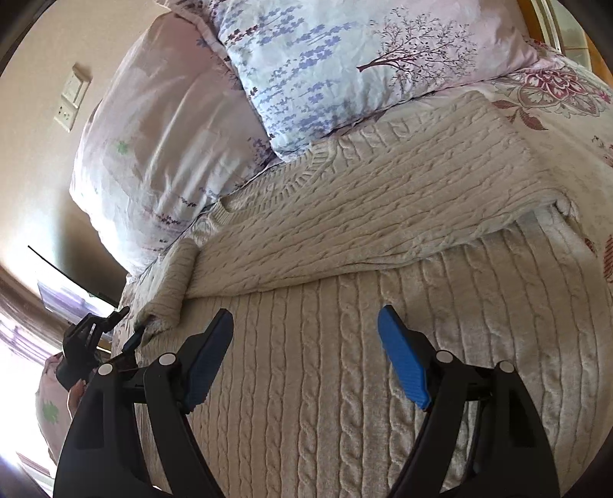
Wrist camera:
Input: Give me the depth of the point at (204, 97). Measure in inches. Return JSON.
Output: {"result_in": 10.2}
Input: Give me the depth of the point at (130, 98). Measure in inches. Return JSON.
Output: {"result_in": 8.8}
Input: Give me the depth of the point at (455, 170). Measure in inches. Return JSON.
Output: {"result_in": 5.4}
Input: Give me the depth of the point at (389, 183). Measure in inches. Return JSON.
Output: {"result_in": 6.7}
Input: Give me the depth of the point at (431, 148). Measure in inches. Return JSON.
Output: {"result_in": 6.3}
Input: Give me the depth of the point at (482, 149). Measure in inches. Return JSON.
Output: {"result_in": 4.9}
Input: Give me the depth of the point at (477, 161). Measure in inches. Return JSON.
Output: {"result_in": 4.9}
